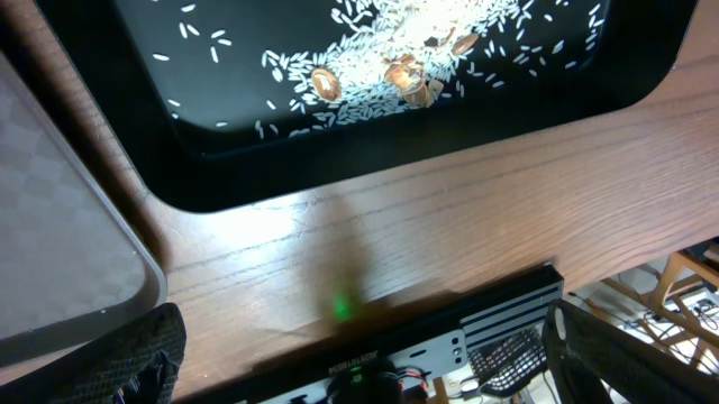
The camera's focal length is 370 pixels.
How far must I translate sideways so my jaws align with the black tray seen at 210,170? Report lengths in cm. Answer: 8.0 left
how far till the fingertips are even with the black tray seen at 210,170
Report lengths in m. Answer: 0.115
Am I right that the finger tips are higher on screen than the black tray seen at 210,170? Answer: no
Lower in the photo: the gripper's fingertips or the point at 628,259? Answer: the gripper's fingertips
